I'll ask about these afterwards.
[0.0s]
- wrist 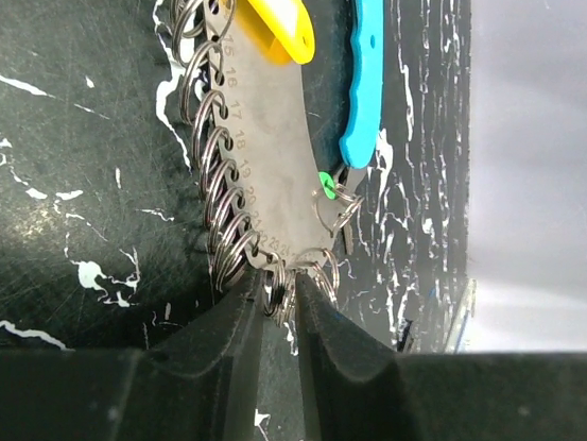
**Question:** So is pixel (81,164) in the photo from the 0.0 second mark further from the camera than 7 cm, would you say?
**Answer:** yes

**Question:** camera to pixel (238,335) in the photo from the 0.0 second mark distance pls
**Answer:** I'd estimate 8.6 cm.

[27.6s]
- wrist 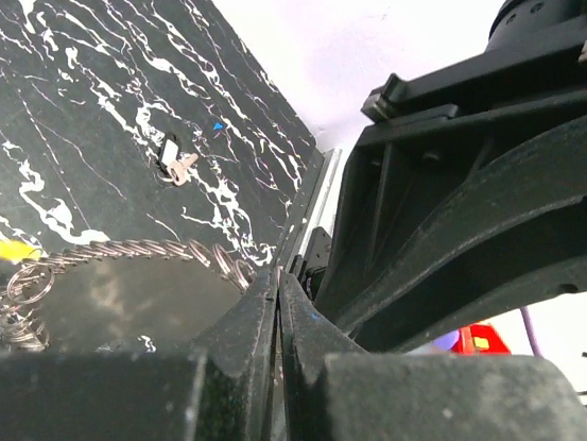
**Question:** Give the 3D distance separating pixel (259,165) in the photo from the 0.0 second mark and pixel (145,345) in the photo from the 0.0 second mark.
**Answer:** Looks like 6.7 cm.

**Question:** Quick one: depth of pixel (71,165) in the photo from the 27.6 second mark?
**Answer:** I'd estimate 32.8 cm.

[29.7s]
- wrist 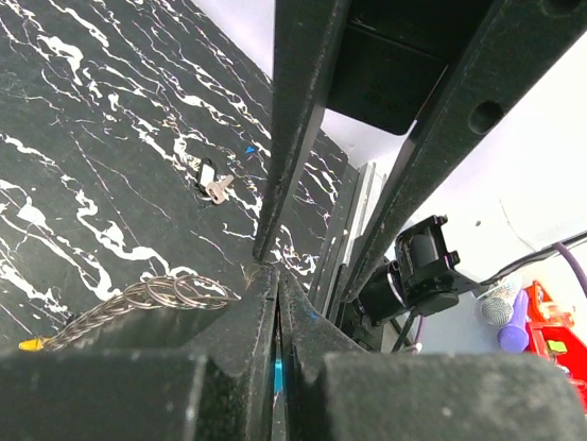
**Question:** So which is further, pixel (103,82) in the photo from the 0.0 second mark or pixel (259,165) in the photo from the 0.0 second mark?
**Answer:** Farther: pixel (259,165) in the photo from the 0.0 second mark

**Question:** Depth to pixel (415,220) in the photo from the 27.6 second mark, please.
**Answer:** About 14.4 cm from the camera.

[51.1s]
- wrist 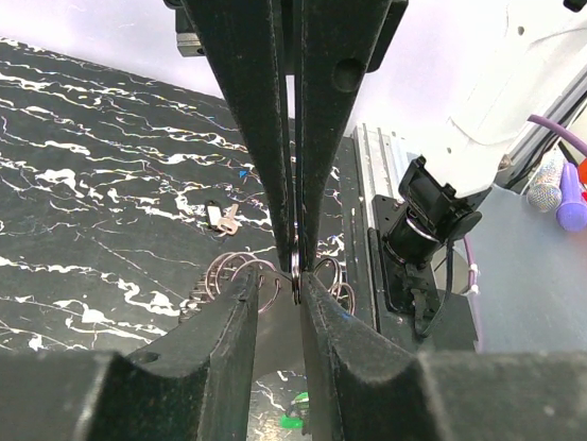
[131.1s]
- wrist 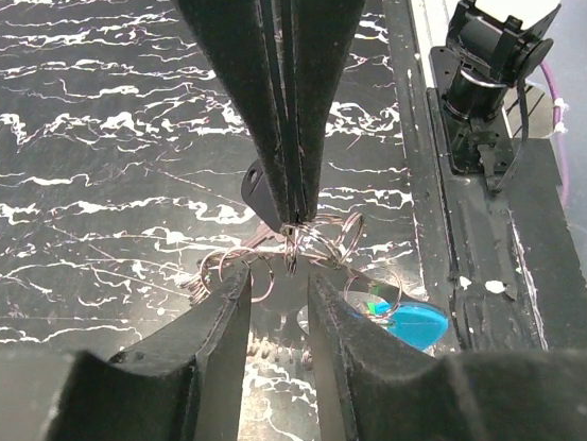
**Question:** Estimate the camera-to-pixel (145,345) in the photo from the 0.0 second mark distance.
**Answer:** Its depth is about 11.3 cm.

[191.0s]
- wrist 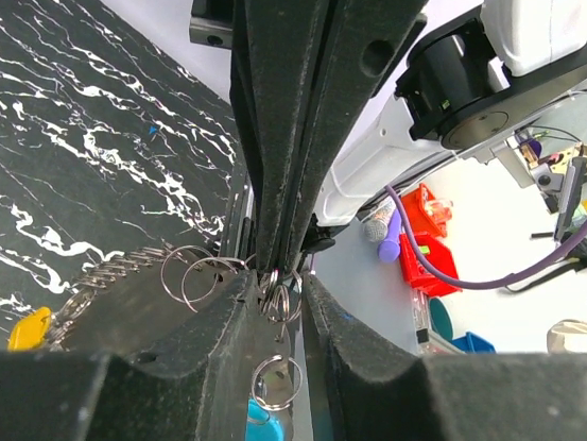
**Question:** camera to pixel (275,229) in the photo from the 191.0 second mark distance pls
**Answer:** 13.7 cm.

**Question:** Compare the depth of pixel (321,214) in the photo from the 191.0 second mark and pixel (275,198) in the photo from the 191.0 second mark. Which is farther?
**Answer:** Pixel (321,214) in the photo from the 191.0 second mark lies farther out.

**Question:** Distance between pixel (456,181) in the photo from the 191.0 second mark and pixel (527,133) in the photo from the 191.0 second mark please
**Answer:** Roughly 67.4 cm in a straight line.

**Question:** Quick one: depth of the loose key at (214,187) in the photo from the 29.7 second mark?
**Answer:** Roughly 44.4 cm from the viewpoint.

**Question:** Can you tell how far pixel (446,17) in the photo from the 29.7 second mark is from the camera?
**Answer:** Its depth is about 12.9 cm.

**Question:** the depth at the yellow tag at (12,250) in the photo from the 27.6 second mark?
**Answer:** Close to 27.4 cm.

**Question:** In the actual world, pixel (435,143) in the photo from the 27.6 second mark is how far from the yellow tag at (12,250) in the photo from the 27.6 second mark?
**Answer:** That's roughly 27.7 cm.

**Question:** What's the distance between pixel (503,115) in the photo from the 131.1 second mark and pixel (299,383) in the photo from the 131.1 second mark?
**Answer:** Just about 38.3 cm.

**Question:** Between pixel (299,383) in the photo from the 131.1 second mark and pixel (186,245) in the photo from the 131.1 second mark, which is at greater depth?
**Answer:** Pixel (186,245) in the photo from the 131.1 second mark, by depth.

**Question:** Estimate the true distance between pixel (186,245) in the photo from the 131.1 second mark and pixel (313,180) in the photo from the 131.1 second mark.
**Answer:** It comes to 34.1 cm.

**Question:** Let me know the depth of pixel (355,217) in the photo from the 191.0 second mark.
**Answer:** Around 93.5 cm.

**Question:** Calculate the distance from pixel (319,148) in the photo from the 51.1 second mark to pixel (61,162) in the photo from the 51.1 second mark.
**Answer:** Estimated: 45.9 cm.

